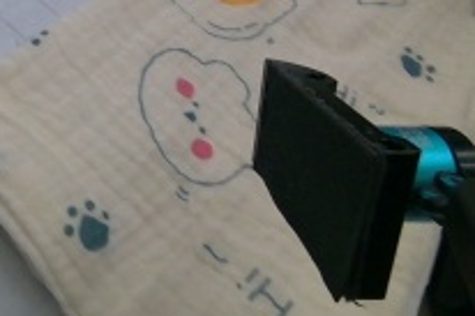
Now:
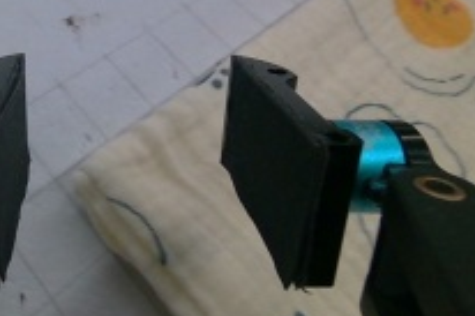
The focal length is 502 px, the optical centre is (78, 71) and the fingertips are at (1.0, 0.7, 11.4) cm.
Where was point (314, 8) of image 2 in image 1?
out of view
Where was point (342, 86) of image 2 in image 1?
[148, 37]
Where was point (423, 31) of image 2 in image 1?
out of view
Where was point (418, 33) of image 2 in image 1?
out of view
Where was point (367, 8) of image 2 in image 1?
out of view
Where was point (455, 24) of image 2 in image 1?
out of view
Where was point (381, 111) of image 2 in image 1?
[181, 54]
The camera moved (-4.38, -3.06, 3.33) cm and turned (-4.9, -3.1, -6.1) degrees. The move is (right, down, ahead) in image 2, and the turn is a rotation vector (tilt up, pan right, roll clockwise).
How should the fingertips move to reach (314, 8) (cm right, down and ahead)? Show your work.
Match in image 1: out of view, so can't triangulate
Depth ≈ 17.2 cm
Right of the camera = (x − centre x) × depth ÷ focal length = (314 − 78) × 17.2 ÷ 502 = 8.1 cm
Down from the camera = (y − centre y) × depth ÷ focal length = (8 − 71) × 17.2 ÷ 502 = -2.2 cm
Offset = (right, down, depth) − fingertips = (8.1, -2.2, 17.2) − (1.0, 0.7, 11.4) = (7.1, -2.9, 5.8) cm
Between the fingers? no
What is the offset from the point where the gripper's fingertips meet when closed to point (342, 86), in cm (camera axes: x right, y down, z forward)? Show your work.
Match in image 1: (148, 37)
Lens distortion: small
With the camera's turn undone = (148, 37) rotated by (4.9, 3.1, 6.1) degrees = (182, 2)
Disparity in x = 182 − 342 = -160 px
Pixels from centre = 182 − 78 = 104 px
Depth = (focal length × move right − pixels from centre × move ahead) ÷ disparity = (502 × (-4.38) − 104 × 3.33) ÷ (-160) = (-2198.76 − 346.32) ÷ (-160) = -2545.08 ÷ (-160) = 15.9 cm
Right of the camera = (x − centre x) × depth ÷ focal length = (342 − 78) × 15.9 ÷ 502 = 8.4 cm
Down from the camera = (y − centre y) × depth ÷ focal length = (86 − 71) × 15.9 ÷ 502 = 0.5 cm
Offset = (right, down, depth) − fingertips = (8.4, 0.5, 15.9) − (1.0, 0.7, 11.4) = (7.4, -0.2, 4.5) cm
Between the fingers? no
